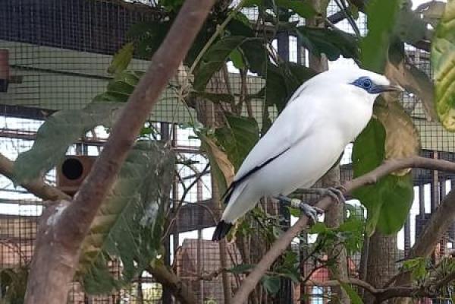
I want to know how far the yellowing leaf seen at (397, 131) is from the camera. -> 1.21 meters
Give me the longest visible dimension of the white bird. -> 0.24 meters
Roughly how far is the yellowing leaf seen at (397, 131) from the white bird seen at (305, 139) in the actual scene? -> 0.10 meters
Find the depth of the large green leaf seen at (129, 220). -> 0.98 meters
